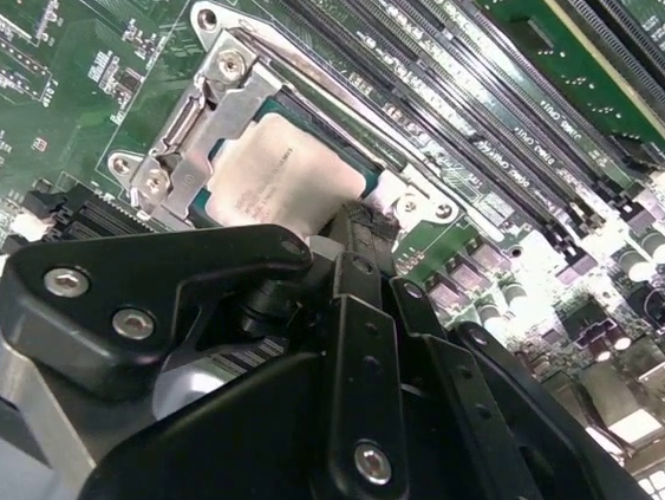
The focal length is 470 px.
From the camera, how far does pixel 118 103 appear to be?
5.74 inches

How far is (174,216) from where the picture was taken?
161 mm

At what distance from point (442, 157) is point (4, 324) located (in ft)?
0.408

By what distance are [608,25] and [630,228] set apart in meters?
0.058

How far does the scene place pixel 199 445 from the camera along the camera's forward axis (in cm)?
6.0

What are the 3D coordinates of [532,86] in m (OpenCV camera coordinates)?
(0.058, -0.047, 0.138)

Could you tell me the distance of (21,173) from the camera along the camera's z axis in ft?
0.520

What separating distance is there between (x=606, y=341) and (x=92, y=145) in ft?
0.641

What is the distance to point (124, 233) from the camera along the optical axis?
0.167 m

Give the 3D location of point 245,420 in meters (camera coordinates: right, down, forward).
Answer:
(-0.013, 0.025, 0.067)

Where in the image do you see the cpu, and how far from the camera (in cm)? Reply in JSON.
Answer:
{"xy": [274, 173], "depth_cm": 14.8}

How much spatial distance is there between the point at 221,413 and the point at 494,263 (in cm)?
12.3

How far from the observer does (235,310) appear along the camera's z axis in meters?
0.106

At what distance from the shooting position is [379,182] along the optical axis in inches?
5.84

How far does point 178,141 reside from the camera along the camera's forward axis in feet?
0.478

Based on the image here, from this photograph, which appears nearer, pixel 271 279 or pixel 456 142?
pixel 271 279

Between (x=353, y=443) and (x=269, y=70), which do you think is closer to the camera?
(x=353, y=443)
